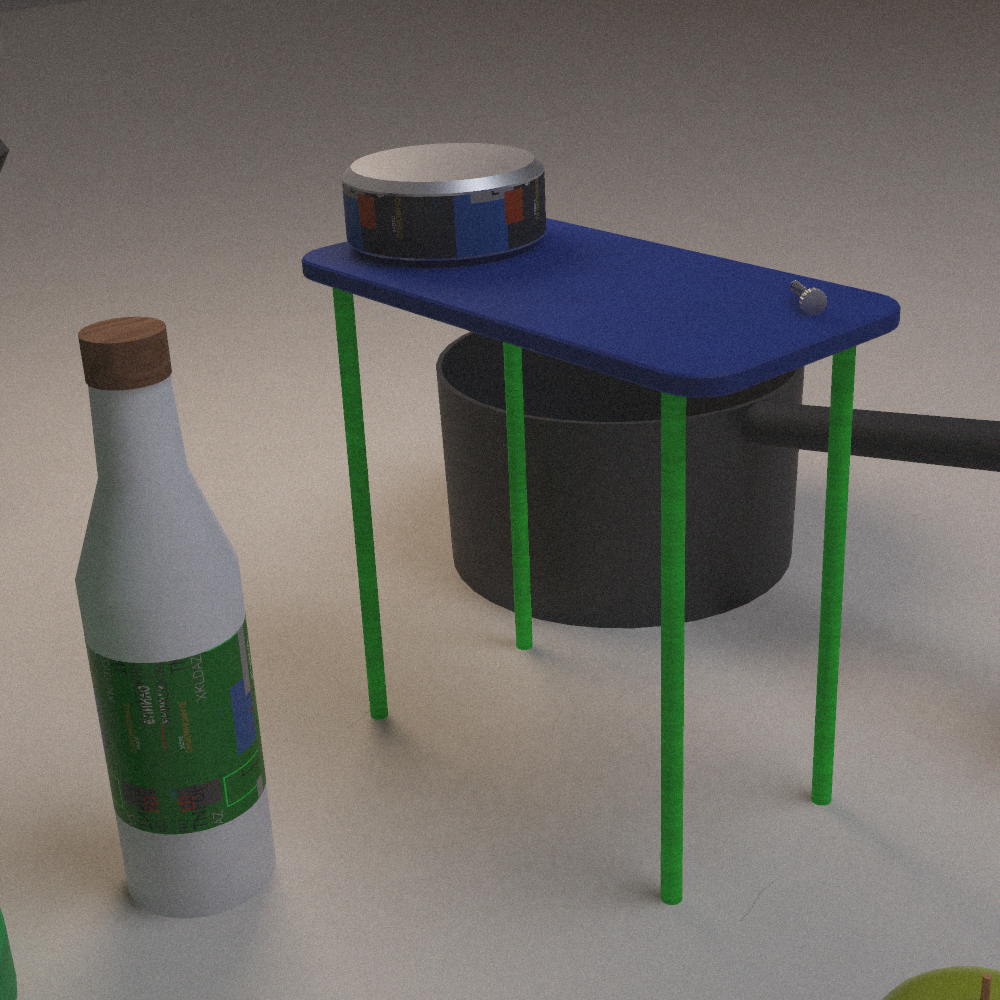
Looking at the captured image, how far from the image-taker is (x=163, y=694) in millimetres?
562

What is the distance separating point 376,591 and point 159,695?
6.33 inches

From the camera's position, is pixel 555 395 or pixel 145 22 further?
pixel 145 22

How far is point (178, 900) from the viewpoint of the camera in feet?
1.968

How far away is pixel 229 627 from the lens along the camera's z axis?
0.570m

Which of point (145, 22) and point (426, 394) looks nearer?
point (426, 394)

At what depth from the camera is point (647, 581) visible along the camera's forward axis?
0.789m

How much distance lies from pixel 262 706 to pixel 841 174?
1205 millimetres

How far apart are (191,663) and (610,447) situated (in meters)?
0.272

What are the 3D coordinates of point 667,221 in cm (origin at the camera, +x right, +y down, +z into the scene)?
(17.1, -28.5, 157.6)

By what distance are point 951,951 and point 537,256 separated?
313 millimetres

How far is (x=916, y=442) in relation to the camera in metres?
0.689

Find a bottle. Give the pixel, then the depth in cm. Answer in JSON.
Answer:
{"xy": [167, 645], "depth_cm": 55.4}

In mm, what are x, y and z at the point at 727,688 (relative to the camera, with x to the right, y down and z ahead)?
(110, 91, 743)

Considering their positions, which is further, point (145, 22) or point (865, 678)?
point (145, 22)

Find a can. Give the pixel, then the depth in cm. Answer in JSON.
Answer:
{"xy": [444, 204], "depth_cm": 61.1}

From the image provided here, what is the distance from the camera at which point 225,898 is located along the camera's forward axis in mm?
604

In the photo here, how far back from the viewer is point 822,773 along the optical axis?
64.7cm

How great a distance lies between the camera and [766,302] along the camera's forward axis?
1.849 feet
